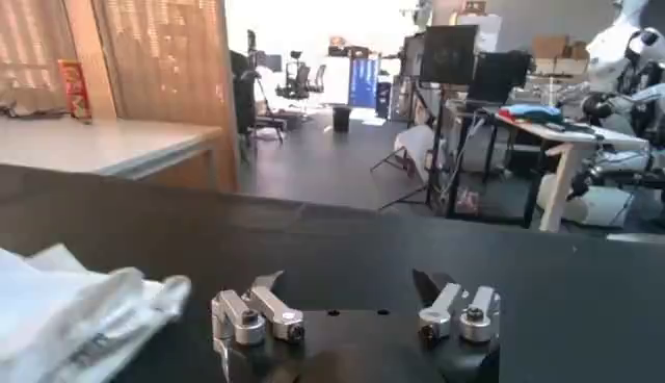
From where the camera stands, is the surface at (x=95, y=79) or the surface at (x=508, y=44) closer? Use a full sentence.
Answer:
From the camera's viewpoint, the closer of the surface at (x=95, y=79) and the surface at (x=508, y=44) is the surface at (x=95, y=79).
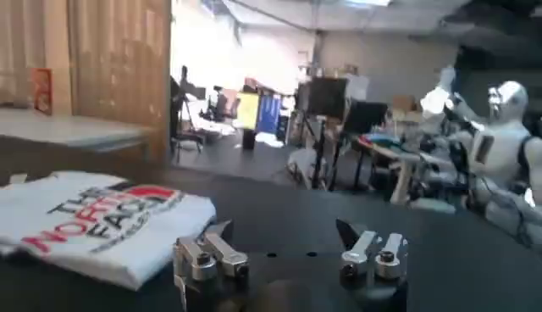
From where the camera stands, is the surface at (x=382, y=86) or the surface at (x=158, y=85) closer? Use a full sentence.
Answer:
From the camera's viewpoint, the closer of the surface at (x=382, y=86) and the surface at (x=158, y=85) is the surface at (x=158, y=85).
